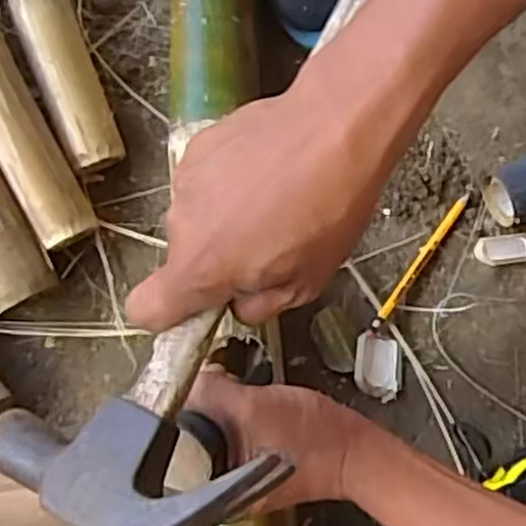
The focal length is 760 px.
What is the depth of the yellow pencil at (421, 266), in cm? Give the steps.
Edge pixels: (471, 189), (374, 328)
True span across the line of sight: about 13.3 cm
Span in the image = sqrt((471 - 374)^2 + (328 - 189)^2) = 169 px
Distance from the camera = focal length * true span / span in the image = 760 * 13.3 / 169 = 59.8 cm
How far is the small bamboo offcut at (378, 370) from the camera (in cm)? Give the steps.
Edge pixels: (381, 329), (382, 403)
True span across the line of sight: about 5.6 cm
Span in the image = sqrt((382 - 381)^2 + (403 - 329)^2) = 74 px
Distance from the camera = focal length * true span / span in the image = 760 * 5.6 / 74 = 57.5 cm
